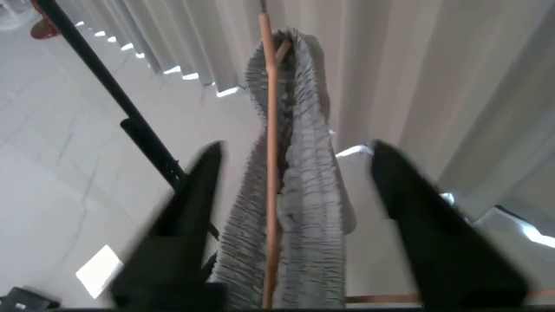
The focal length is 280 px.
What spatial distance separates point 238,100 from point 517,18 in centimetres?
129.0

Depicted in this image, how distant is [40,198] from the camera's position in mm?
1336

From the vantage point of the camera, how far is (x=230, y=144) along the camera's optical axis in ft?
4.80

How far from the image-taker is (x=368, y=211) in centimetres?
114.7

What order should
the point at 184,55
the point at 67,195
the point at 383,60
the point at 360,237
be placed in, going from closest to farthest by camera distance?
1. the point at 383,60
2. the point at 360,237
3. the point at 67,195
4. the point at 184,55

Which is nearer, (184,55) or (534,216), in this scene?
(534,216)

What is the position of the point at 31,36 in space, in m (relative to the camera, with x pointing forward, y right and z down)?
(2.301, -2.050, -0.999)

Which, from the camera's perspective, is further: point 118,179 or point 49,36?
point 49,36

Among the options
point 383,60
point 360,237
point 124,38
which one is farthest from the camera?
point 124,38

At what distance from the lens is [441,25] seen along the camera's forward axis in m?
0.69

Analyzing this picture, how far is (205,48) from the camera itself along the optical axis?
1459 millimetres

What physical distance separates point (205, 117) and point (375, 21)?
108.1 centimetres

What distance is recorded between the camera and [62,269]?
3.673 ft

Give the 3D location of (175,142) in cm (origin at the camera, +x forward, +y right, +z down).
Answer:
(152.7, -54.9, -7.2)

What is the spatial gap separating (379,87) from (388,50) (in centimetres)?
15.6

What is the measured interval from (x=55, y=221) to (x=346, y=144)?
137.3 centimetres

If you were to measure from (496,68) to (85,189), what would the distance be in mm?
1663

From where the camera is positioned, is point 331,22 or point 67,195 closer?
point 331,22

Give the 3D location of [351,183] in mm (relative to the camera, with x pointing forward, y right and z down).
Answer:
(1233, 337, 122)

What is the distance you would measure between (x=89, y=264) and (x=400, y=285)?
3.980 ft

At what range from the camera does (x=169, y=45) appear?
1693mm

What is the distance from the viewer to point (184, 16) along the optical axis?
4.588ft

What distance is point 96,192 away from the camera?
1.33 meters
